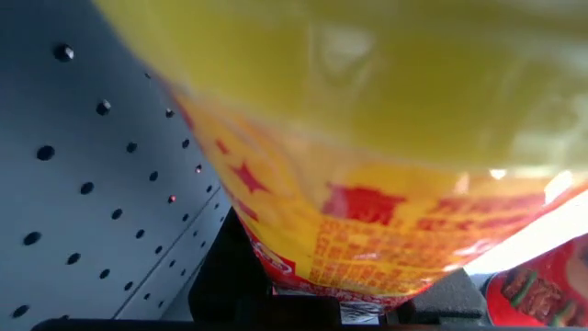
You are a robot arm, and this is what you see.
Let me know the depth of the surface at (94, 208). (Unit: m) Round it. About 0.13 m.
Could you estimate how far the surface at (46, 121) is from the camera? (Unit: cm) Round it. About 10 cm.
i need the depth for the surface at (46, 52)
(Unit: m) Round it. About 0.09 m.
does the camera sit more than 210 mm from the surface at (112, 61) Nope.
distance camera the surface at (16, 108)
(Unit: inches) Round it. About 3 in.
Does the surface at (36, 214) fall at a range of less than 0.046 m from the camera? Nope.
